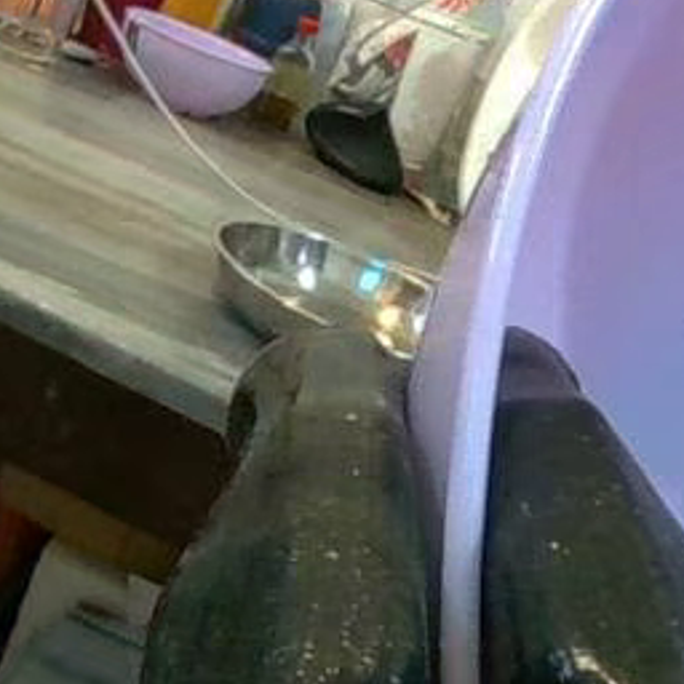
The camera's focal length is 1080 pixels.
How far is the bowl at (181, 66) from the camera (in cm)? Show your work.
True size ≈ 11.1 cm
Edge pixels: (131, 43), (250, 98)
Apparent size = √((250 - 131)² + (98 - 43)²) = 131 px
Depth = focal length × true size / apparent size = 1080 × 11.1 / 131 = 91.5 cm
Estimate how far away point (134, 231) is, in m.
0.580
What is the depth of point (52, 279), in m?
0.472
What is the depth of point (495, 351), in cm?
7.1
